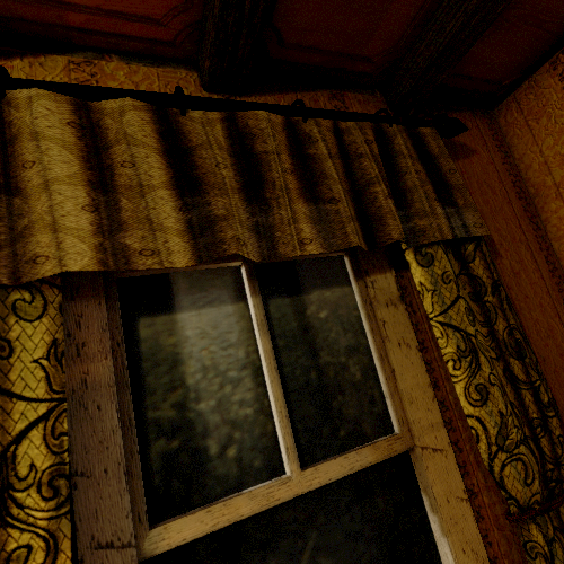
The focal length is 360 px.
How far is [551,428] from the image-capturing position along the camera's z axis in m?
1.14

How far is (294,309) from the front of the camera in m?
1.25

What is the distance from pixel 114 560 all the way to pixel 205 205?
0.84m

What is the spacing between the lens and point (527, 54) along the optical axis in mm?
1672

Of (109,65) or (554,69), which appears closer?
(109,65)

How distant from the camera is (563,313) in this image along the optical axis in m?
1.61

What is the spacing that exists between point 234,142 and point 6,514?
0.98 metres

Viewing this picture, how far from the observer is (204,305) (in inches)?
45.6

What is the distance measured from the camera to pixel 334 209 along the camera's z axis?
3.56 ft

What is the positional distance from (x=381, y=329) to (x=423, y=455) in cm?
43

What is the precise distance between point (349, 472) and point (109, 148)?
1119 millimetres

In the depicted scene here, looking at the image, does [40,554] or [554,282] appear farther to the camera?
[554,282]

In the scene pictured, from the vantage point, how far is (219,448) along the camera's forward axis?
1.03 meters

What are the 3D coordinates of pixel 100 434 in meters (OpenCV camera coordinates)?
(-0.43, 0.37, 0.90)

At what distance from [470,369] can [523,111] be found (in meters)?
1.51

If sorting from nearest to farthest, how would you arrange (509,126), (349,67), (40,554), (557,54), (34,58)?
(40,554), (34,58), (349,67), (557,54), (509,126)

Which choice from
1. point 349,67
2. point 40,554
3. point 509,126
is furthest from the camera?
point 509,126

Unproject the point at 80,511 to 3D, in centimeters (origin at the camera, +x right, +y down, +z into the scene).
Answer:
(-44, 51, 82)

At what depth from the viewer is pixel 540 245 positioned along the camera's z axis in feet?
5.64

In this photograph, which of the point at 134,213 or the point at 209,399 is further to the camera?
the point at 209,399

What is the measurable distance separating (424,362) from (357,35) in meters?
1.28

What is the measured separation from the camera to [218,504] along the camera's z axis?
95cm

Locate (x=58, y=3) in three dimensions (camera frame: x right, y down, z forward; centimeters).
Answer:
(-64, -81, 112)
